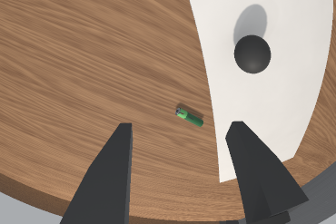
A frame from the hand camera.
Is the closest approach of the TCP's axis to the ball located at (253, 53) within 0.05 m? No.
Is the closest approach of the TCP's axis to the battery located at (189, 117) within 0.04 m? No.
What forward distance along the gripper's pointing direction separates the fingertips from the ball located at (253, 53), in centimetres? 6.6 cm ahead.
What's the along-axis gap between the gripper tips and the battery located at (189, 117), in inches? 3.7 in more.
